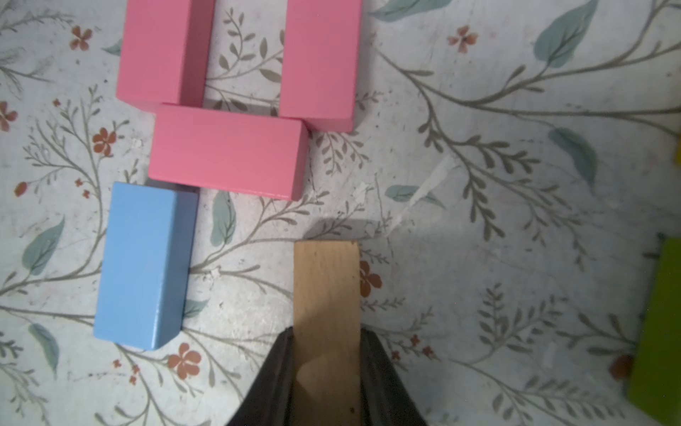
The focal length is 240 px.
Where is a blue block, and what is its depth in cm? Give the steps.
Position in the image: (152, 215)
Edge pixels: (134, 346), (156, 188)
Size in pixels = √((156 − 134)² + (346 − 188)²) = 160 px
Actual size ≈ 6.0 cm
Depth = focal length × actual size ÷ size in pixels = 240 × 6.0 ÷ 160 = 9.0 cm
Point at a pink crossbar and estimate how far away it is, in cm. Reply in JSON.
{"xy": [230, 151], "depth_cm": 9.2}
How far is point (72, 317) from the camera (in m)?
0.115
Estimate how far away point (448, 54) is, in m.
0.099
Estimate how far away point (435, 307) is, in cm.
9.8
